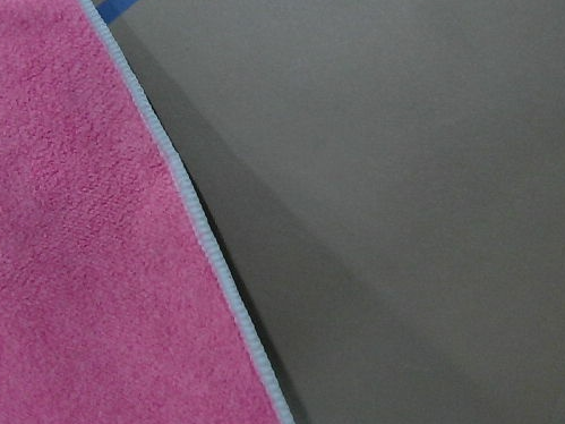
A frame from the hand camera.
Question: What distance is point (189, 194) from the camera at?
1: 5 centimeters
2: 2 centimeters
3: 21 centimeters
4: 10 centimeters
Answer: 3

Question: For point (114, 149) and point (501, 66), whose distance to the camera is larger?
1: point (114, 149)
2: point (501, 66)
Answer: 1

Question: What's the camera's distance to point (108, 315)?
1: 12 centimeters
2: 37 centimeters
3: 21 centimeters
4: 65 centimeters
Answer: 3

Question: Let me know the depth of point (65, 15).
1: 22 centimeters
2: 44 centimeters
Answer: 1

